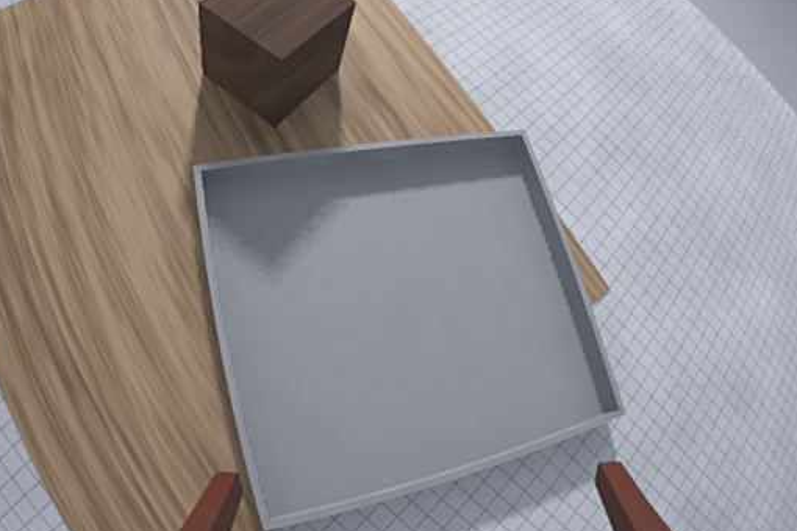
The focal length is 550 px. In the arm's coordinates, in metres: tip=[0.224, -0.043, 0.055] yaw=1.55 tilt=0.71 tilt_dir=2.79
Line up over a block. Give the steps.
Block: at (274, 36)
Going straight down, the gripper lands at: (348, 472)
Error right in the image ≈ -0.045 m
Error up in the image ≈ 0.174 m
Image right, in the arm's axes = (cos(yaw), sin(yaw)) = (cos(1.55), sin(1.55)) = (0.021, 1.000)
Image up, in the arm's axes = (-sin(yaw), cos(yaw)) = (-1.000, 0.021)
Move = error right · image right + error up · image up = -0.045 · (0.021, 1.000) + 0.174 · (-1.000, 0.021) = (-0.175, -0.041) m
Goal = tip + move = (0.224, -0.043) + (-0.175, -0.041) = (0.049, -0.084) m
Distance to move = √((-0.175)² + (-0.041)²) = 0.180 m
Lined up already (within 0.02 m)? 0.180 ≥ 0.02, so no
